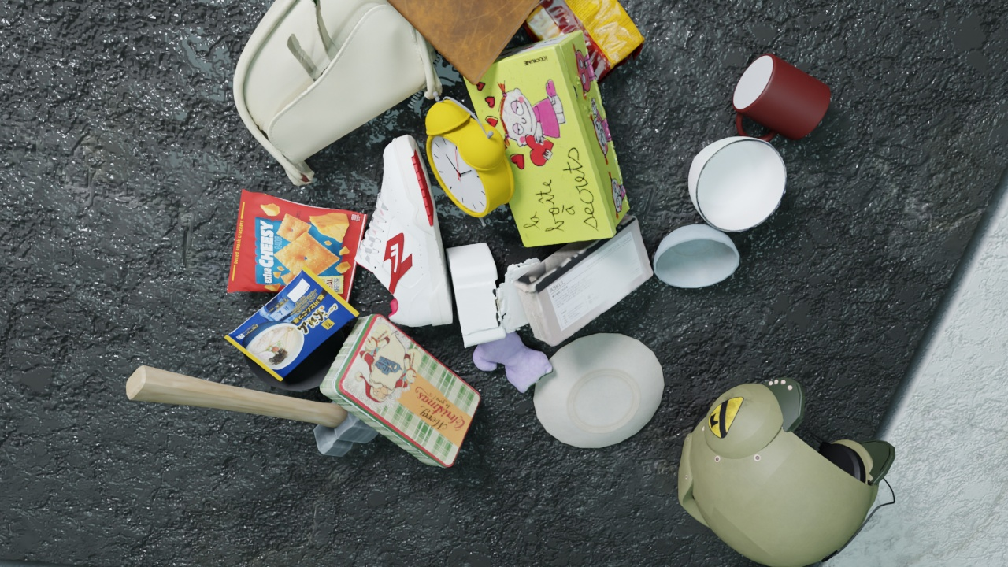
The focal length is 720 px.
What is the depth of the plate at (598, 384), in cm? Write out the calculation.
Opposite edges: (534, 390), (663, 390)
Actual size ≈ 18.2 cm
Size in the image = 663 − 534 = 129 px
Depth = focal length × actual size / size in the image = 720 × 18.2 / 129 = 101.6 cm
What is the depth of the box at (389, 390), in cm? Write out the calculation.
Opposite edges: (342, 346), (466, 433)
Actual size ≈ 19.2 cm
Size in the image = √((466 − 342)² + (433 − 346)²) = 151 px
Depth = focal length × actual size / size in the image = 720 × 19.2 / 151 = 91.5 cm
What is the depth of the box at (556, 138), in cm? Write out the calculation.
Opposite edges: (521, 47), (578, 242)
Actual size ≈ 23.0 cm
Size in the image = √((578 − 521)² + (242 − 47)²) = 203 px
Depth = focal length × actual size / size in the image = 720 × 23.0 / 203 = 81.6 cm
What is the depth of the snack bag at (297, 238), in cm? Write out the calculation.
Opposite edges: (233, 241), (355, 261)
Actual size ≈ 14.9 cm
Size in the image = √((355 − 233)² + (261 − 241)²) = 124 px
Depth = focal length × actual size / size in the image = 720 × 14.9 / 124 = 86.5 cm
